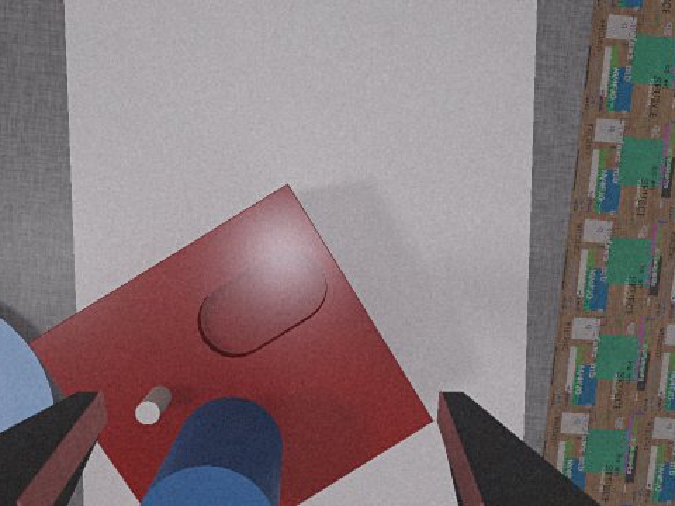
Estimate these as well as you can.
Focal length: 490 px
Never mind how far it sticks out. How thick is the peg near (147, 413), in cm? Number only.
1
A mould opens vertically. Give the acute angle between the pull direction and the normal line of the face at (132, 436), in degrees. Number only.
0
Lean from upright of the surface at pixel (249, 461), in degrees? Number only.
0
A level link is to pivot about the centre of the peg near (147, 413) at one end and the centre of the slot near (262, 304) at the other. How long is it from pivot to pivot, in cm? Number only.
6
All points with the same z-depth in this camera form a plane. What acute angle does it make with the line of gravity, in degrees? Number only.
84
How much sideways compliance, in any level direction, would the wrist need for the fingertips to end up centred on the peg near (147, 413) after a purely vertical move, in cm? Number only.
7
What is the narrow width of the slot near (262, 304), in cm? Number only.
3
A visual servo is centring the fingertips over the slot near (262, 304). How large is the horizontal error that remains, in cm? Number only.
1
